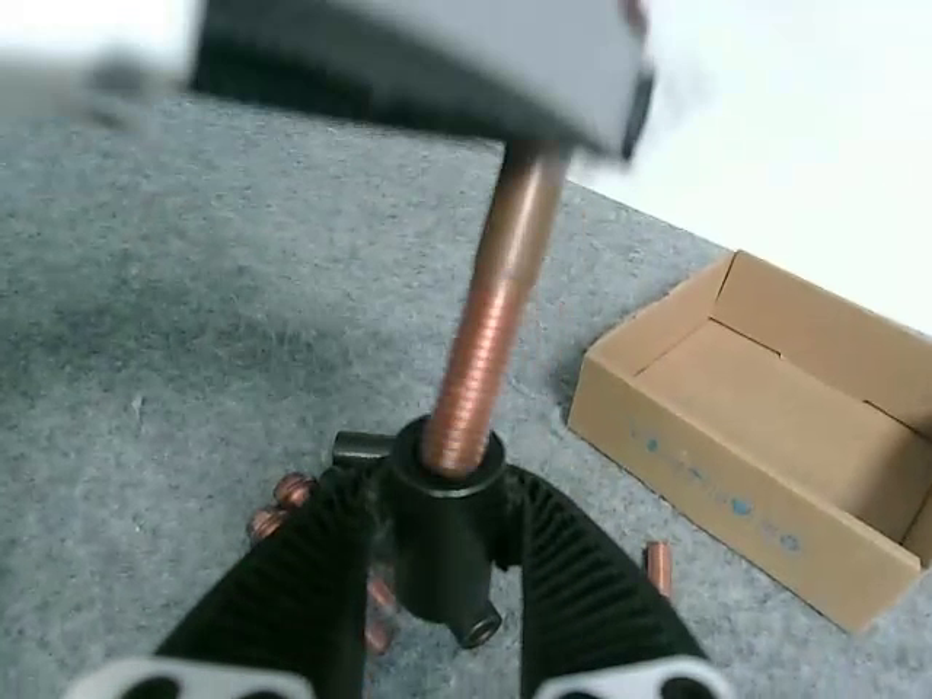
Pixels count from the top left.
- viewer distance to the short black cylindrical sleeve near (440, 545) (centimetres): 11.1
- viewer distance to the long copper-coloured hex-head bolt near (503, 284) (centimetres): 10.0
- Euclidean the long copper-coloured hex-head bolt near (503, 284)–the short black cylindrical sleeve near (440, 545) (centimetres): 4.6
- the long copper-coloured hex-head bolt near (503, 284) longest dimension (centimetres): 5.4
